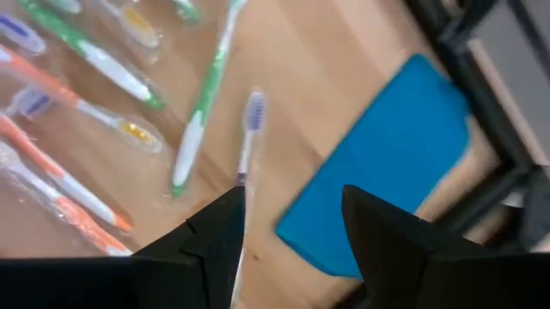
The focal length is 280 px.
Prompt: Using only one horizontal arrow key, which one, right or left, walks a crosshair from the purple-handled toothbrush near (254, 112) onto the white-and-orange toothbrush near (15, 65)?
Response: left

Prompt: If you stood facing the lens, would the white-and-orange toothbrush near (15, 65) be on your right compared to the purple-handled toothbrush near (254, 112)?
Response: yes

